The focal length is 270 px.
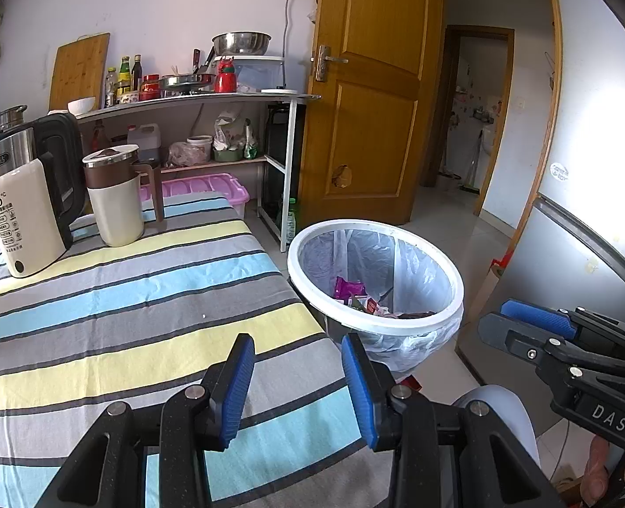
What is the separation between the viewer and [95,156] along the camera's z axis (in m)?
0.26

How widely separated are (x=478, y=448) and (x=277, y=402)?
0.16 m

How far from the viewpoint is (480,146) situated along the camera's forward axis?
9.918 feet

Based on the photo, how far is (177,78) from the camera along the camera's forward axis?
75.0 centimetres

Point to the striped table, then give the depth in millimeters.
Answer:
(127, 313), 225 millimeters

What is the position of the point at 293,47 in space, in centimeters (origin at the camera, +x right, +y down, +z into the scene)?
(-8.6, -114.0, 116.6)

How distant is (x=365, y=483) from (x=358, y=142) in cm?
138.7

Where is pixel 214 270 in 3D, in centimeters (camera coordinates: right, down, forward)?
(-11.6, 1.9, 30.5)

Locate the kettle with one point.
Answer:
(26, 208)

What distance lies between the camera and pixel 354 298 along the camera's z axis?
34.8 centimetres

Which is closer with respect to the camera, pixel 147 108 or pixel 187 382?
pixel 187 382

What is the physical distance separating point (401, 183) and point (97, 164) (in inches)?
62.00

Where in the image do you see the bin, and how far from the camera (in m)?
(376, 277), 0.489 m

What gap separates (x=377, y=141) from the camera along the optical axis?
1.33 m

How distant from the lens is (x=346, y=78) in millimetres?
1069

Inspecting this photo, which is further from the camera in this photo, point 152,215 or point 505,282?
point 505,282

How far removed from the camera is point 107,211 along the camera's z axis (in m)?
0.29

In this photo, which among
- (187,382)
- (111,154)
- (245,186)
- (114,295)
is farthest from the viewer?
(245,186)

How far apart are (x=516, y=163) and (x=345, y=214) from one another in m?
1.76

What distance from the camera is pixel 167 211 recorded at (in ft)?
1.40
